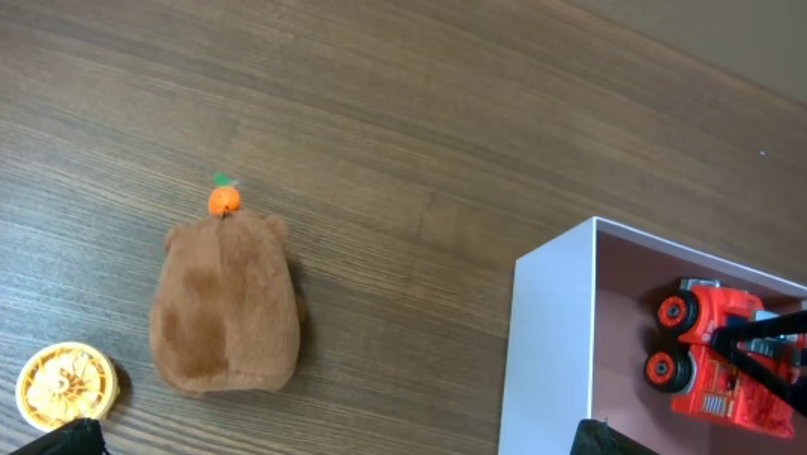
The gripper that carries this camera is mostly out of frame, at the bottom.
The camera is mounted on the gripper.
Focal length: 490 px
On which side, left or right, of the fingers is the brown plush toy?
left

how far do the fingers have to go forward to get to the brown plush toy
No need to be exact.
0.15 meters

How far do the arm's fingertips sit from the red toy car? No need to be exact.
0.36 meters

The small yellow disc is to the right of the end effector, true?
no

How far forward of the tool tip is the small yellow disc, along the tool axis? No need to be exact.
0.15 meters

